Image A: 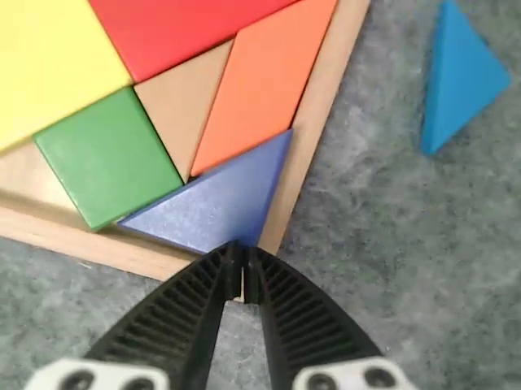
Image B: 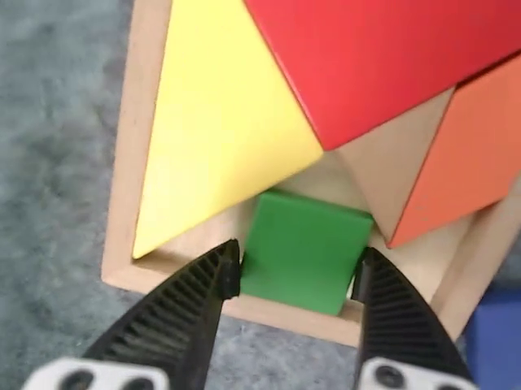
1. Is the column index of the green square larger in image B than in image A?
yes
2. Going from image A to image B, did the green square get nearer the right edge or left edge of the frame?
right edge
